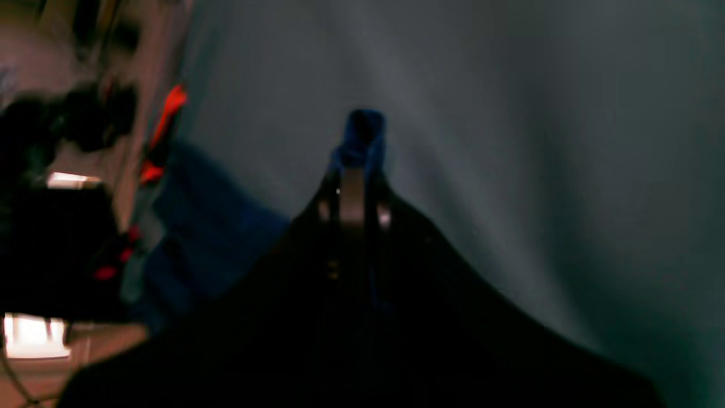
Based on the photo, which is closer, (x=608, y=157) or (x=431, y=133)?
(x=608, y=157)

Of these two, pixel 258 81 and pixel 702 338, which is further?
pixel 258 81

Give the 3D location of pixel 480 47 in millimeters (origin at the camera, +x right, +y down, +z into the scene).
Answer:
(41, -55, 108)

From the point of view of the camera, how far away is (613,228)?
8.2 centimetres

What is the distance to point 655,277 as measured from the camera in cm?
7.6

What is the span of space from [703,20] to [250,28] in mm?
253

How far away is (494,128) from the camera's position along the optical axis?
0.340 ft

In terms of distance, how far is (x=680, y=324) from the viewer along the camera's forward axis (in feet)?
0.24

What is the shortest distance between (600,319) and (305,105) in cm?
16.2

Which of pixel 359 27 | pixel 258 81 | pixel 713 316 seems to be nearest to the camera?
pixel 713 316

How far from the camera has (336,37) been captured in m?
0.16

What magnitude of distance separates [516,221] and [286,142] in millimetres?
139

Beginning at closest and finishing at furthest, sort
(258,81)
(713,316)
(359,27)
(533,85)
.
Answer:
1. (713,316)
2. (533,85)
3. (359,27)
4. (258,81)

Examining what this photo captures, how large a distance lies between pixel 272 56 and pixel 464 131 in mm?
157

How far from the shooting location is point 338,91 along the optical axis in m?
0.16

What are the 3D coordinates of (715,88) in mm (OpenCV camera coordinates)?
(81, -27, 70)

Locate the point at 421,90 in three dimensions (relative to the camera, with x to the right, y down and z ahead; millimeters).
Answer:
(23, -45, 122)

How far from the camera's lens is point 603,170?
0.275 ft

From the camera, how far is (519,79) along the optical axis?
0.10 metres

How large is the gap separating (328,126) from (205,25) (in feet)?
0.78

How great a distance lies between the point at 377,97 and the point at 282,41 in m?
0.10

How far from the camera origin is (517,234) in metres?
0.10
